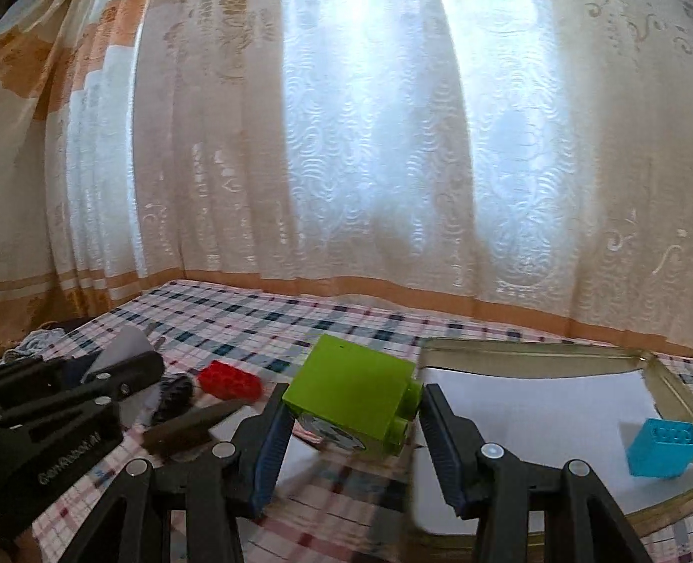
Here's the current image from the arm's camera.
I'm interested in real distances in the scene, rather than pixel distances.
1. Please compute the straight-line distance between the spot at 397,228 and the spot at 334,457.
319mm
2. Kindly provide the distance between the spot at 312,381 and the spot at 454,304.
366mm
3. What's the distance from my viewpoint to the spot at 306,71?
376mm
4. Which of the spot at 391,210 and the spot at 312,381 is the camera farther from?
the spot at 391,210
5. how far the spot at 391,210 from the spot at 317,386
369mm
